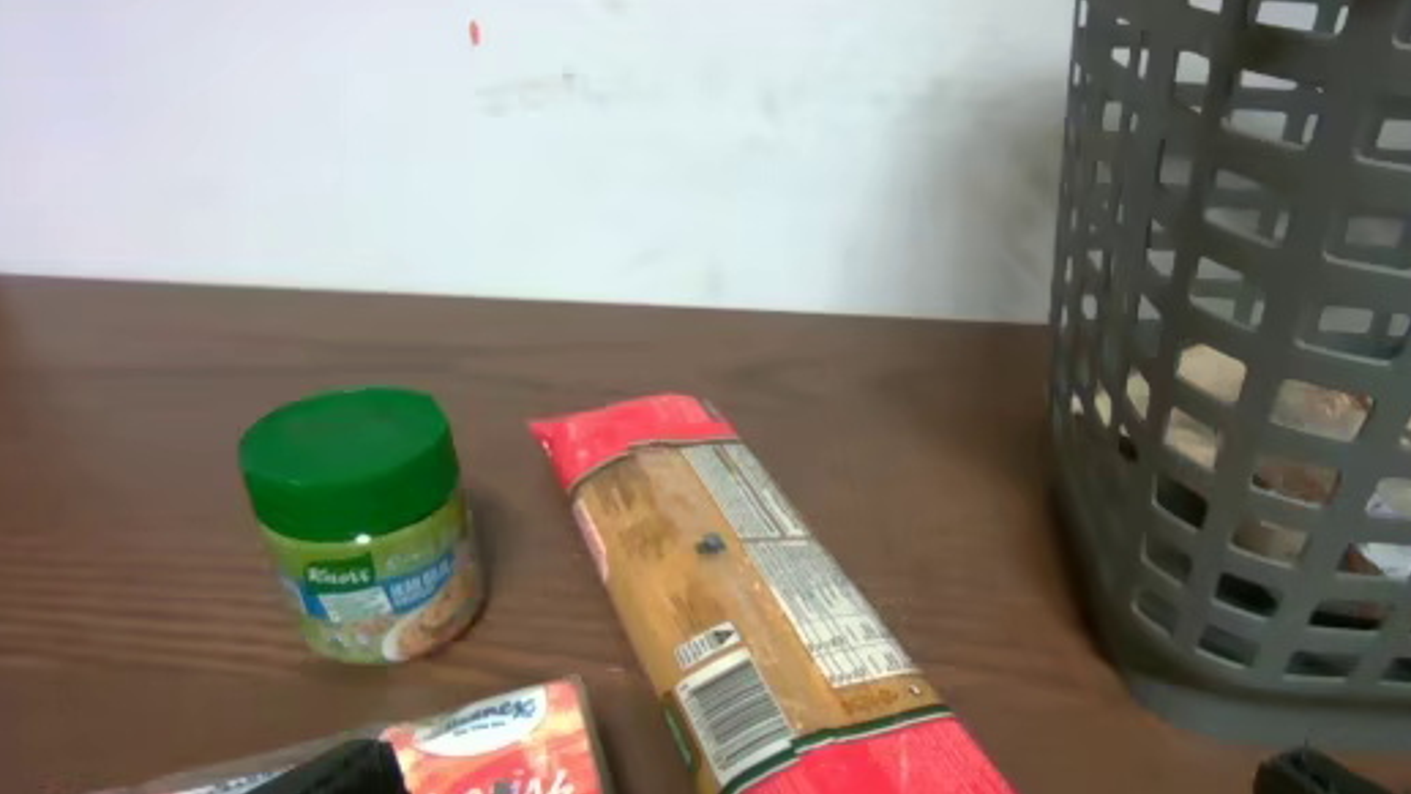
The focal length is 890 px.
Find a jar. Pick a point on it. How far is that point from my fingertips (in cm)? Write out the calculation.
Where the fingertips would meet: at (821, 793), depth ≈ 9.5 cm
Jar: at (347, 451), depth ≈ 29.0 cm
Ahead = object depth - fingertip depth = 29.0 - 9.5 = 19.5 cm
Right of the fingertips ≈ -15.8 cm
Down from the fingertips ≈ -4.3 cm
Straight-line distance = √(ahead² + right² + down²) = √(19.5² + (-15.8)² + (-4.3)²) = 25.5 cm
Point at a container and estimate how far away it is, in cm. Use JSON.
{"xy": [1379, 167], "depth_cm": 19.2}
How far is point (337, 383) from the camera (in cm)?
50.0
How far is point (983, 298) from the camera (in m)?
0.61
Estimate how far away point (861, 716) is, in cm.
27.7
